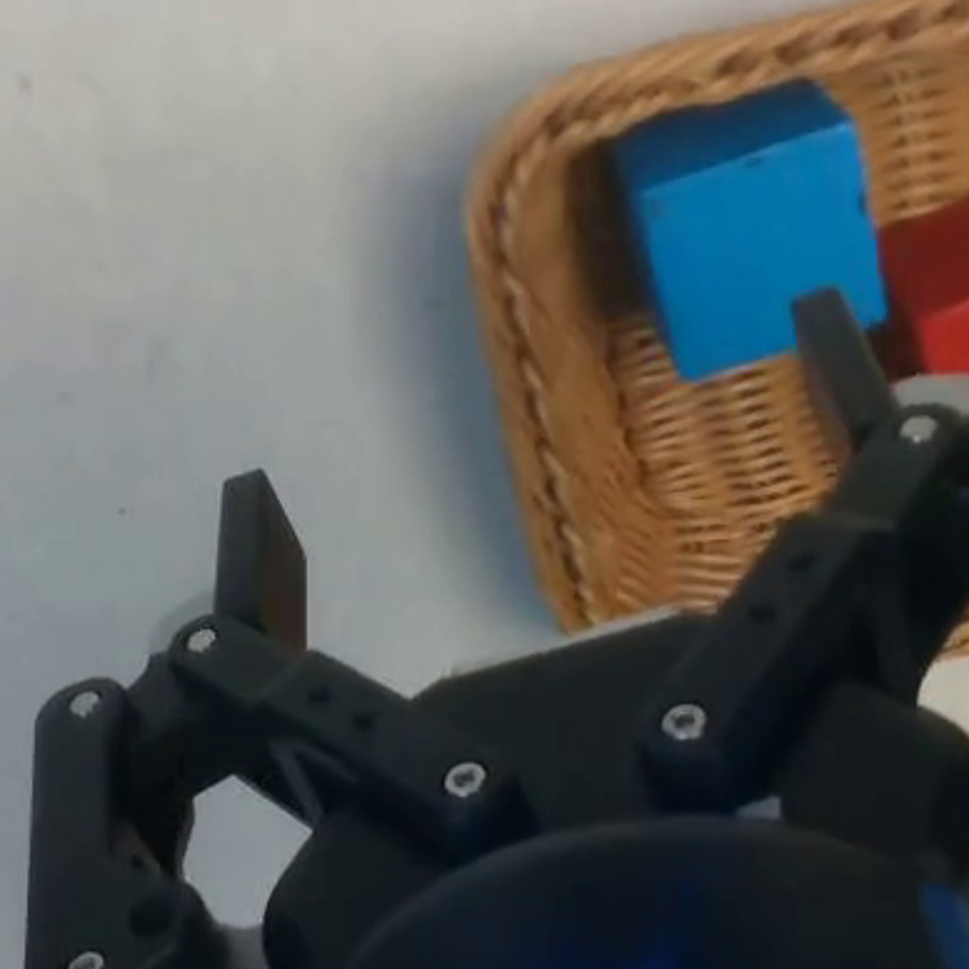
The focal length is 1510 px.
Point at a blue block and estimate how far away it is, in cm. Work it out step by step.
Location: (747, 188)
Edge pixels: (639, 257), (864, 200)
Span in the image = sqrt((864 - 639)**2 + (257 - 200)**2) = 232 px
Actual span ~ 5.0 cm
Depth = focal length * actual span / span in the image = 1510 * 5.0 / 232 = 32.5 cm
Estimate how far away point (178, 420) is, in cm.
45.5
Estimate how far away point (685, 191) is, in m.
0.346
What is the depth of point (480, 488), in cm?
47.0
